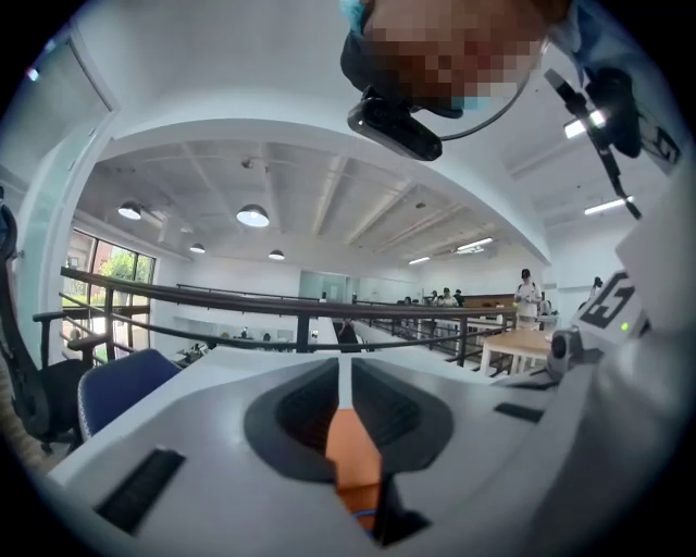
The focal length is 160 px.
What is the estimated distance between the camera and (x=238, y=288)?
5768 mm

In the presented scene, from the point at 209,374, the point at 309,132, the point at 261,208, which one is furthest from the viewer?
the point at 261,208

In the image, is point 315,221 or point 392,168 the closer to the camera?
point 392,168

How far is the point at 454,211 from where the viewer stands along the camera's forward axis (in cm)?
365.7

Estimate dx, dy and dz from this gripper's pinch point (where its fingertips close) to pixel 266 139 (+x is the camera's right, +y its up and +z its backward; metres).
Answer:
(-0.629, 1.128, -0.856)

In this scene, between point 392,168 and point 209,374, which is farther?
point 392,168

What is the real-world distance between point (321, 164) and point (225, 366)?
3.69 meters

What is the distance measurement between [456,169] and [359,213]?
12.421 feet

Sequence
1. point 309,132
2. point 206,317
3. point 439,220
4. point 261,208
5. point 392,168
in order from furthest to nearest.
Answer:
point 206,317 > point 439,220 > point 261,208 > point 392,168 > point 309,132

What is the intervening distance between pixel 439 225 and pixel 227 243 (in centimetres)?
767.0

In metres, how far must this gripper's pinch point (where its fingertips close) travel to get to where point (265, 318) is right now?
6.94

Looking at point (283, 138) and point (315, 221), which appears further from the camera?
point (315, 221)

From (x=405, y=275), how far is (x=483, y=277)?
3.09 metres

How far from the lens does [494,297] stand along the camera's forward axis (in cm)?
441.8

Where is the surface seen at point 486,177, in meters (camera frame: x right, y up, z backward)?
(1.849, 1.337, -1.576)

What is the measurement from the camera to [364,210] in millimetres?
4705

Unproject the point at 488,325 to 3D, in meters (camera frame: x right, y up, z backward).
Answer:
(2.143, -0.720, -1.976)

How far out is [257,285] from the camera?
236.48 inches

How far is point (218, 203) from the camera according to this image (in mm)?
3884

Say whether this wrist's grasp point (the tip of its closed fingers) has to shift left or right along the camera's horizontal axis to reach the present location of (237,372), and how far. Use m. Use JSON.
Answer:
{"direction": "left", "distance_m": 0.348}

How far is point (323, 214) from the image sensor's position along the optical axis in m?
4.98

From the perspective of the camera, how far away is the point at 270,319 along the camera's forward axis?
240.13 inches

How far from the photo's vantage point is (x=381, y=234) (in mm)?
5944

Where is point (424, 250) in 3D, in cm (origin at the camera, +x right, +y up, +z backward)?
(317.7, 113.7, -631.1)

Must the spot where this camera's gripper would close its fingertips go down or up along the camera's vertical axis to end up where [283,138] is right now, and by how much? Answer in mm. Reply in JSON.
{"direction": "up", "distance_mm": 1119}

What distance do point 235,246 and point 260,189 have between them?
3.12 metres

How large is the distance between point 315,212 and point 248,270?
11.579ft
